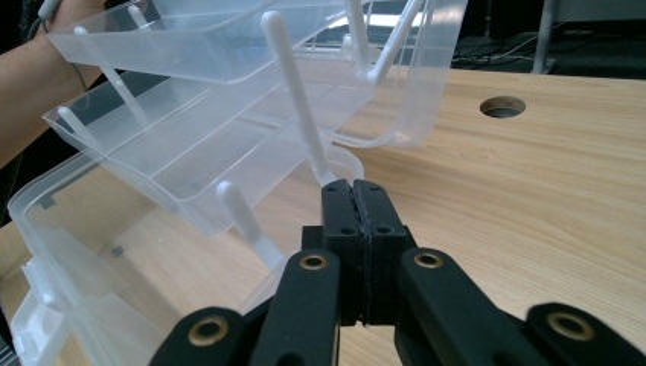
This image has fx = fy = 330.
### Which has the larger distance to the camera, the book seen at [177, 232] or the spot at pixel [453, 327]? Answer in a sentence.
This image doesn't seem to have a book in it.

### Locate the wooden table and estimate the distance from the camera (centimetres).
[534, 199], 29.2 cm

### I'd like the distance from the camera to the spot at pixel [38, 234]. (Unit: centimetres) Answer in a sentence.
From where the picture was taken, the spot at pixel [38, 234] is about 28.0 cm away.

